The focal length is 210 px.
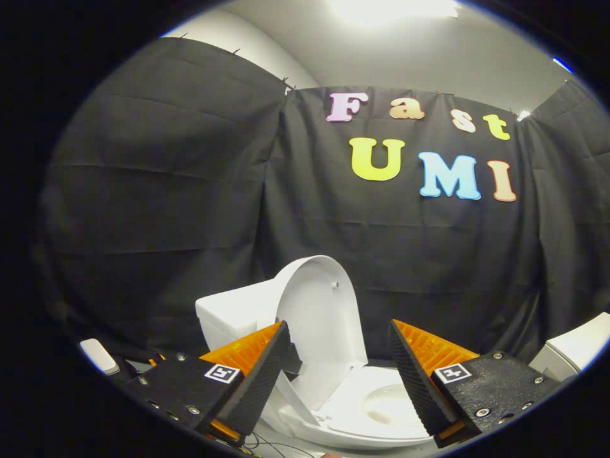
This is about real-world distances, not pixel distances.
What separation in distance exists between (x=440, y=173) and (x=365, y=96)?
895 mm

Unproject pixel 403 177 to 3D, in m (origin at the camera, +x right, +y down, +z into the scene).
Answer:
(0.543, -0.347, 1.055)

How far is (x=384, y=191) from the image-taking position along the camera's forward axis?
42.24 inches

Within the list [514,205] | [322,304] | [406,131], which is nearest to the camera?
[322,304]

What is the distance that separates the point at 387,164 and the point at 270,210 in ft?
2.460

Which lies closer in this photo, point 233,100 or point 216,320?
point 216,320

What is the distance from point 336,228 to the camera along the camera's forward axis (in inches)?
43.89

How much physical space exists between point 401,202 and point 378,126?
63.5 centimetres

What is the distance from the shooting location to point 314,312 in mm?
415

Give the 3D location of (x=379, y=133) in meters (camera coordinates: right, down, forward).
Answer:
(0.444, -0.720, 1.155)

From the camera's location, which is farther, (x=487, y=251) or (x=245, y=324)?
(x=487, y=251)

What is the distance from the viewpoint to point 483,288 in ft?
2.533

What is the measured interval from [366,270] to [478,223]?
702 mm

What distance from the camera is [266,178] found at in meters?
1.241

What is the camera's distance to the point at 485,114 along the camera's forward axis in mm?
896

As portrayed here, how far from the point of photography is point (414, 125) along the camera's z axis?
109.3 cm

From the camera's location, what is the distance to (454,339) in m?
0.771
